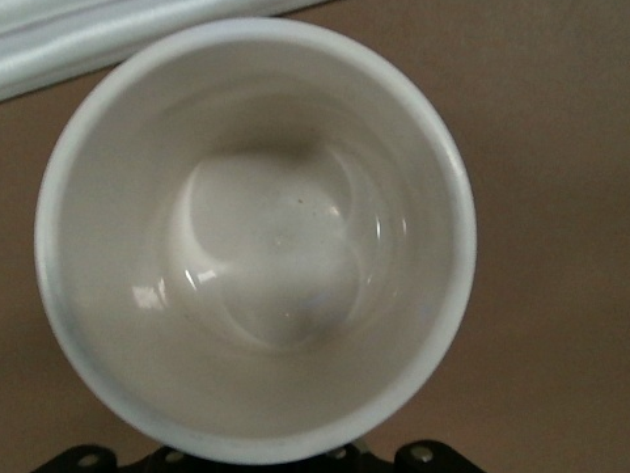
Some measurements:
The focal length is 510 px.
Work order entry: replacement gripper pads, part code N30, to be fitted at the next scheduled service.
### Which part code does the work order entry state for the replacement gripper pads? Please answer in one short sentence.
The stated part code is N30.

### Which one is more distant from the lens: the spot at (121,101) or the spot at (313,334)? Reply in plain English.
The more distant is the spot at (313,334).

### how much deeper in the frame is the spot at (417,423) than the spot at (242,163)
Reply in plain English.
I'd say 4.3 centimetres.

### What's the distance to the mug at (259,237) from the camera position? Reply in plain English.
Somewhere near 18.6 centimetres.

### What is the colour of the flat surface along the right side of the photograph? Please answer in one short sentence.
The surface is brown.

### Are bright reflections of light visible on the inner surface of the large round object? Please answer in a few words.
Yes, they are visible.

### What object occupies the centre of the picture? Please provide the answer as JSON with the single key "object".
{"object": "cup or bowl"}

